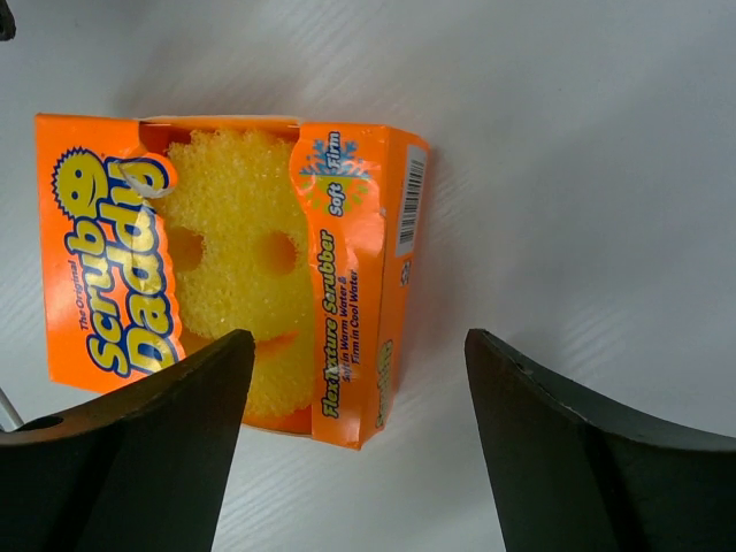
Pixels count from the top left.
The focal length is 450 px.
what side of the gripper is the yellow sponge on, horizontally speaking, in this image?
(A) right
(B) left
(B) left
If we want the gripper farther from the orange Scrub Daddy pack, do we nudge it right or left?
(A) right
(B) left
(A) right
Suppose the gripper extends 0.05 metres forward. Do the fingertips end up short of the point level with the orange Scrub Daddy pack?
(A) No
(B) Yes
(A) No
